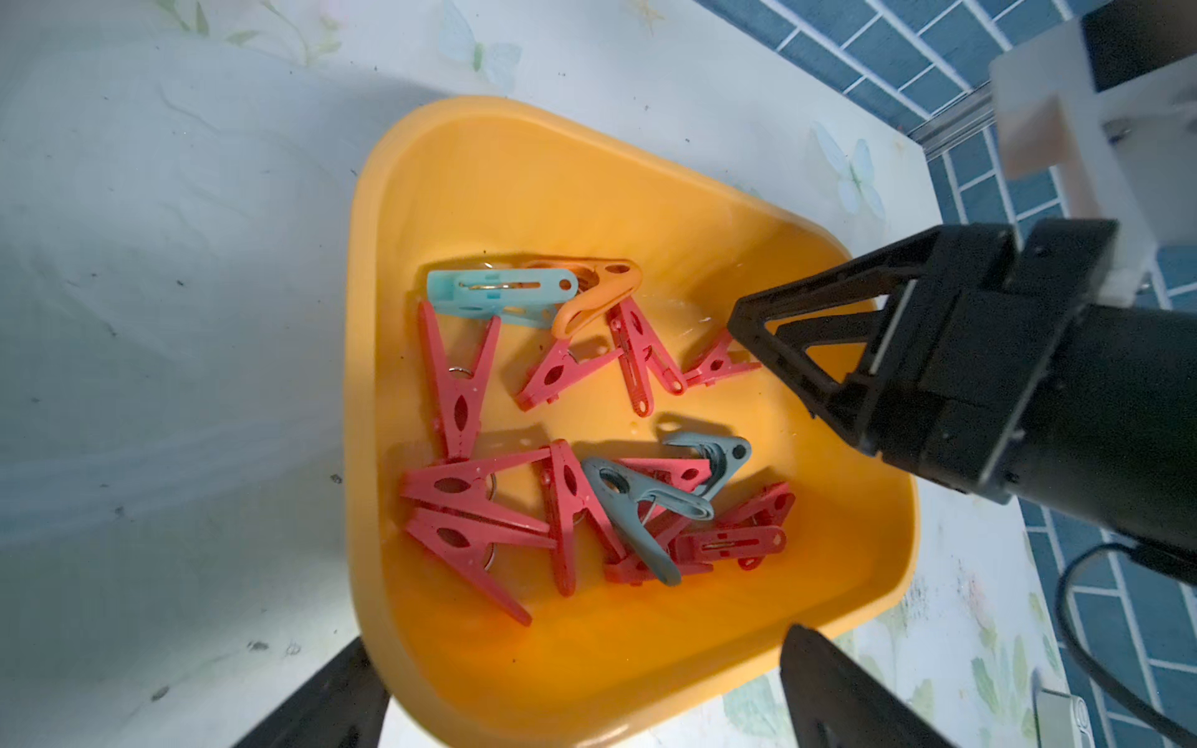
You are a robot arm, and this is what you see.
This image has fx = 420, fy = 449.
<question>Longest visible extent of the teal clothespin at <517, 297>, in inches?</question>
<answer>In real life, the teal clothespin at <517, 297> is about 2.2 in long.</answer>
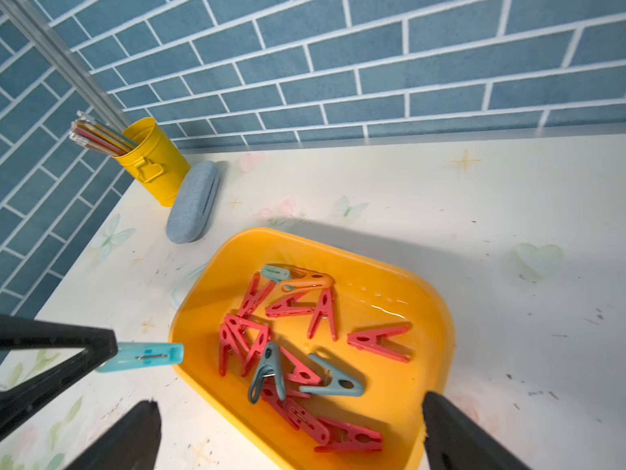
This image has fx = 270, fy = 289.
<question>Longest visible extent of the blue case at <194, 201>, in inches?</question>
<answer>In real life, the blue case at <194, 201> is about 6.0 in long.</answer>
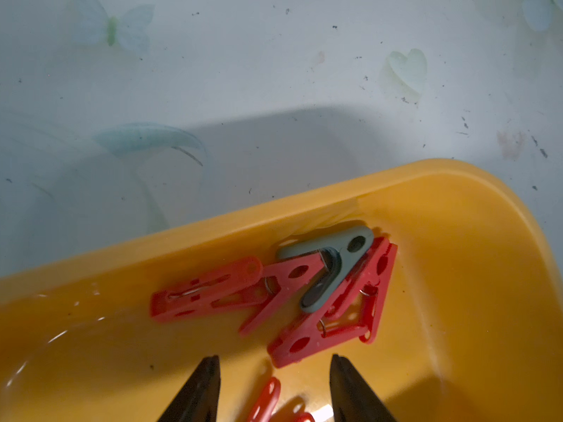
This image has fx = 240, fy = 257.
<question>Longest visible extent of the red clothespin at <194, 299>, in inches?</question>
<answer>In real life, the red clothespin at <194, 299> is about 2.1 in long.</answer>
